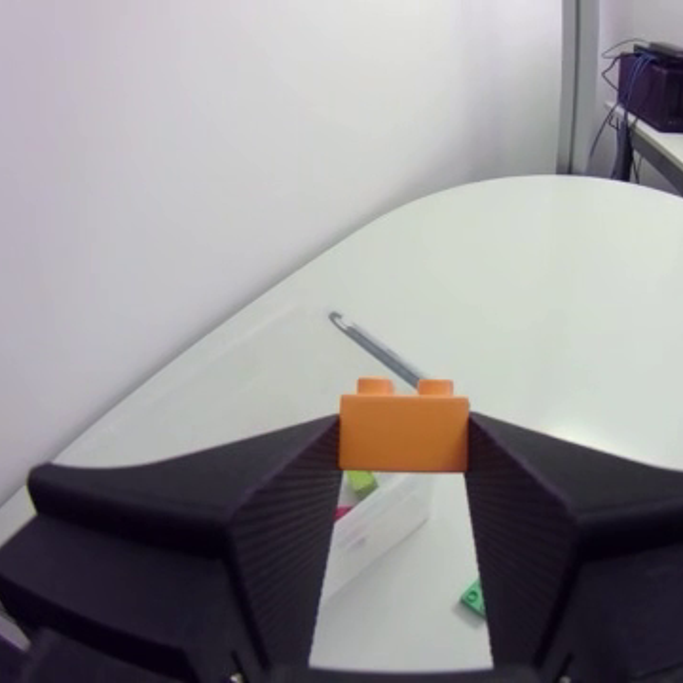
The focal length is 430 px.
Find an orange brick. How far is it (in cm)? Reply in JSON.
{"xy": [405, 422], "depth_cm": 9.8}
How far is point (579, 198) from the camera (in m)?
0.778
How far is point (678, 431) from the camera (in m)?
0.400
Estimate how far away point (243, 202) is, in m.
0.587
